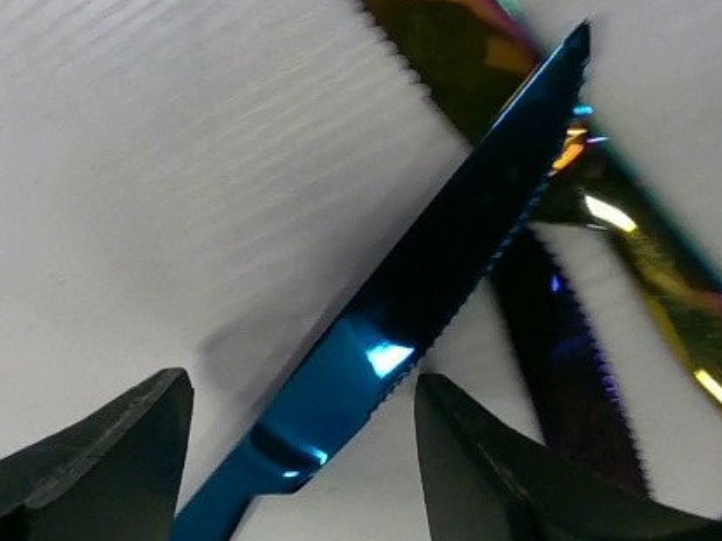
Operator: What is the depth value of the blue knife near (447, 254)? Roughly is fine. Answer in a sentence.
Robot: Measured from the camera, the blue knife near (447, 254) is 13 cm away.
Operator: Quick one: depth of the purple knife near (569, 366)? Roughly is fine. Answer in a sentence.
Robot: The camera sees the purple knife near (569, 366) at a depth of 14 cm.
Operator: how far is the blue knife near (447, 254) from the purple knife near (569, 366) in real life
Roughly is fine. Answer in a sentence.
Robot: The blue knife near (447, 254) lies at a distance from the purple knife near (569, 366) of about 4 cm.
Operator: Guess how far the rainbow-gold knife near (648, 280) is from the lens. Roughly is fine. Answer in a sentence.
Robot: The rainbow-gold knife near (648, 280) has a depth from the camera of 13 cm.
